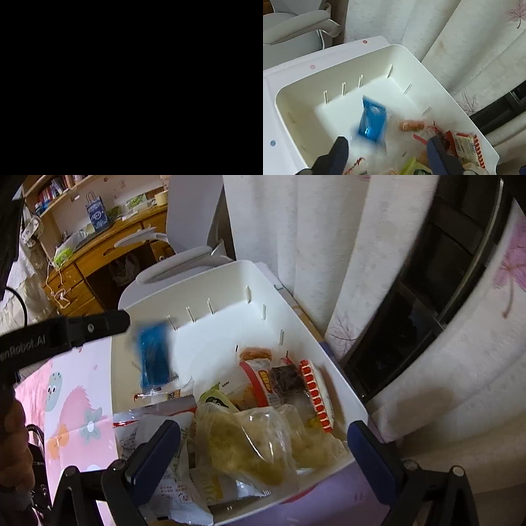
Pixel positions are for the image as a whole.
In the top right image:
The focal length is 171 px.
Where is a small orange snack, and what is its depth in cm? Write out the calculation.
Pixel: (412, 125)
Edge pixels: (398, 125), (426, 125)
Size in pixels = 426 - 398 = 28 px
Real size: about 5.1 cm
Distance = focal length * real size / size in pixels = 171 * 5.1 / 28 = 31.1 cm
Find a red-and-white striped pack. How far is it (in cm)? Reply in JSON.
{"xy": [467, 148], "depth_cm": 25.4}
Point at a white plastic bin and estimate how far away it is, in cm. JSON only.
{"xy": [428, 90], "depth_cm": 31.3}
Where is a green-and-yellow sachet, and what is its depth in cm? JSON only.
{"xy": [414, 170], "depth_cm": 21.4}
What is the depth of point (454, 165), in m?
0.083
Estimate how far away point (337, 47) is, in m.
0.388
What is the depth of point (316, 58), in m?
0.353
